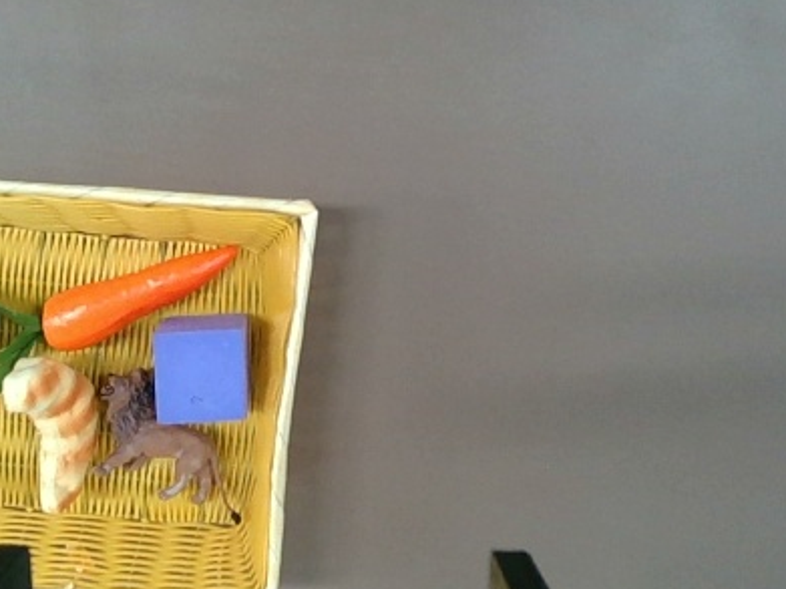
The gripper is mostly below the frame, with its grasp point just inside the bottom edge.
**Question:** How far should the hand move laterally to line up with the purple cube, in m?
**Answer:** My estimate is 0.063 meters to the left.

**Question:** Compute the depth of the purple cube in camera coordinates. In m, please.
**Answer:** Close to 0.509 meters.

